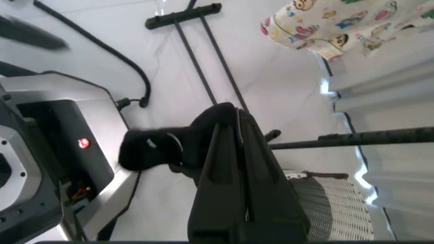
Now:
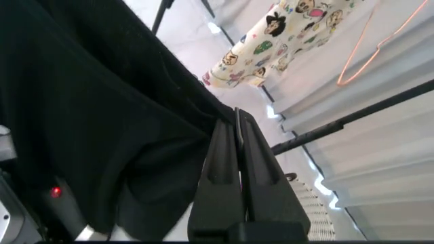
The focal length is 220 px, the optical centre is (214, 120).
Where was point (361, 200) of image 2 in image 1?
[406, 206]
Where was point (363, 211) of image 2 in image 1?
[404, 216]
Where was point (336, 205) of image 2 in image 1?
[374, 202]
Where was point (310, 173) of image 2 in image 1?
[353, 162]
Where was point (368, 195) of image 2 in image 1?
[418, 203]
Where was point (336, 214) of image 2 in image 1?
[372, 211]
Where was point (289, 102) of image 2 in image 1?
[351, 80]
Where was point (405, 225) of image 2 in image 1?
out of view
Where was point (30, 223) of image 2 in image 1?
[48, 184]
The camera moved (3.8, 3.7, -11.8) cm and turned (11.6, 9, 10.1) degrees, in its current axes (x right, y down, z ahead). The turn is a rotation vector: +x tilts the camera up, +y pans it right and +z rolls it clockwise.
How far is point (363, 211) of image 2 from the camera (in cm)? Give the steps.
Same point in image 1: (404, 216)
Lens distortion: too large to triangulate
Depth by eye ≈ 150.3 cm
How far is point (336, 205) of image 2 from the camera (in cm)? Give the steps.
Same point in image 1: (374, 202)
Lens distortion: small
Corrected for the turn = (374, 202) rotated by (-11.6, -9, -10.1) degrees = (352, 218)
Shift in x = 352 - 336 = 16 px
Pixels from centre = 352 - 214 = 138 px
Depth = (focal length × move right - pixels from centre × move ahead) / shift = (220 × 3.8 - 138 × (-11.8)) / 16 = (836 - (-1628.4)) / 16 = 2464.4 / 16 = 154.0 cm
